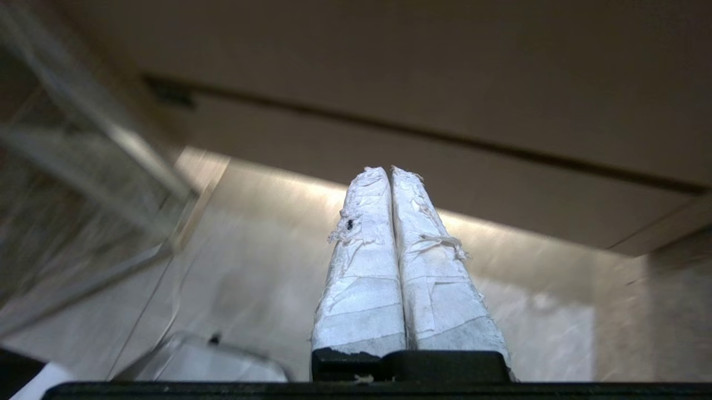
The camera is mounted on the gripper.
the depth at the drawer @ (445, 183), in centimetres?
72.3 cm
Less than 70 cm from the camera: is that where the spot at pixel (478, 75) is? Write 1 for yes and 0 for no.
1
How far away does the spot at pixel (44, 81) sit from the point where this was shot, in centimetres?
63.7 cm
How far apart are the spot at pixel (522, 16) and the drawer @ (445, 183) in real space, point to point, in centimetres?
38.3 cm
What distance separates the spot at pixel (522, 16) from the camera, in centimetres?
37.4 cm
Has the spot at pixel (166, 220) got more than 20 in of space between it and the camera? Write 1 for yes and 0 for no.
1
